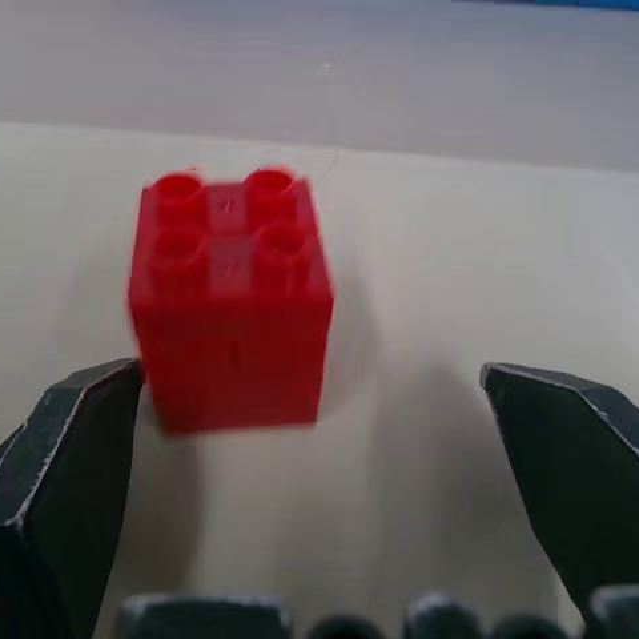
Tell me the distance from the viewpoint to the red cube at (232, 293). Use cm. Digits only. 8.4
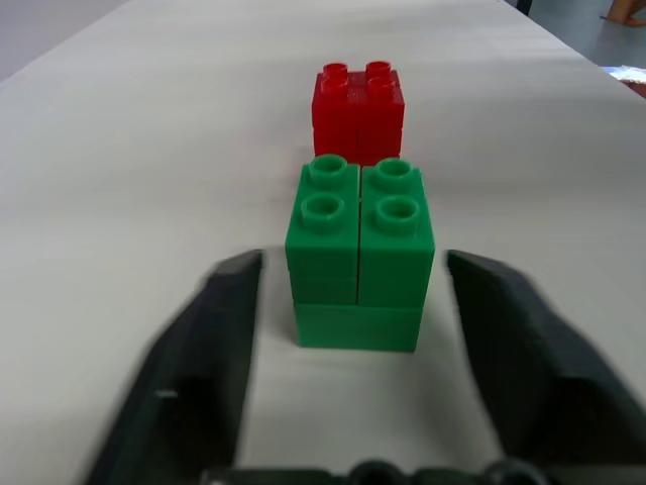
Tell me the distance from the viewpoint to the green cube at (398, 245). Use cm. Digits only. 8.6
